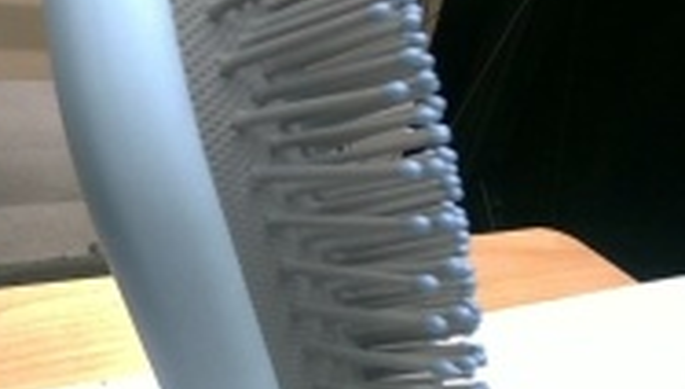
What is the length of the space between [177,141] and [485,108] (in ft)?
4.446

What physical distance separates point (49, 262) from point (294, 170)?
56.61 inches

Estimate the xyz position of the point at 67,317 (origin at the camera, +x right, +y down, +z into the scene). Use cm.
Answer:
(-13.1, 5.8, 36.5)

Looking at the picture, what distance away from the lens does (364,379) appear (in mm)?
97

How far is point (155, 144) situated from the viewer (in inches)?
2.90

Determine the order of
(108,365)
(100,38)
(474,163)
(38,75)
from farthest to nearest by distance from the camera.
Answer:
(474,163) → (38,75) → (108,365) → (100,38)

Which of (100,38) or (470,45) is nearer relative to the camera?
(100,38)

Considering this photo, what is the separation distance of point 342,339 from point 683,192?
1391 mm

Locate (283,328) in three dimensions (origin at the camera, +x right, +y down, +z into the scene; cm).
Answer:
(-0.7, 1.5, 9.1)

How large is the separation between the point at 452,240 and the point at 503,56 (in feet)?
4.333

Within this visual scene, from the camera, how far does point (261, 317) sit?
0.088 metres

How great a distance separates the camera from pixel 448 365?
0.316 ft

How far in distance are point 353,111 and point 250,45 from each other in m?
0.013

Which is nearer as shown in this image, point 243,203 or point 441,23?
point 243,203

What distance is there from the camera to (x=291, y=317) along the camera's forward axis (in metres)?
0.092

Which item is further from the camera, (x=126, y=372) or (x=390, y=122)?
(x=126, y=372)

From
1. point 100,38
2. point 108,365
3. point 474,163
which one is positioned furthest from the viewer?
point 474,163

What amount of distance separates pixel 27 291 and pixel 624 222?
1273mm

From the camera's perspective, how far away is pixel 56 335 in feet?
1.149

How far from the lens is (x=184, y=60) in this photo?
0.077 m

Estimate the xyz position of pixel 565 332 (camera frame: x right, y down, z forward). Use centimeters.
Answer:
(11.9, 7.4, 44.3)

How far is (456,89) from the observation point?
1.447 metres

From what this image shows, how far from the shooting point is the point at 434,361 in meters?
0.096
